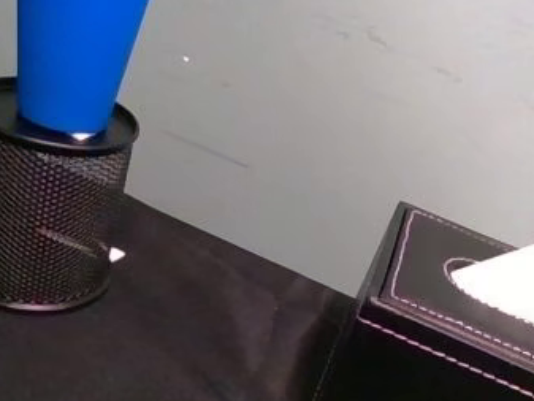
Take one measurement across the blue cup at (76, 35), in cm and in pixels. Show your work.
Actual size ≈ 5.1 cm
Edges: (17, 17), (130, 53)
Size in pixels = √((130 − 17)² + (53 − 17)²) = 119 px
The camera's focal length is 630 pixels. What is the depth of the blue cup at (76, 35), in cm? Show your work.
Distance from the camera = focal length × actual size / size in pixels = 630 × 5.1 / 119 = 27.0 cm
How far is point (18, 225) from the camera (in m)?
0.299
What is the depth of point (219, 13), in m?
0.664
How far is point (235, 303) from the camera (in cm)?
38.7
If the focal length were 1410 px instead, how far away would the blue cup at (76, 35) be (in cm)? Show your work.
Distance from the camera = focal length × actual size / size in pixels = 1410 × 5.1 / 119 = 60.4 cm
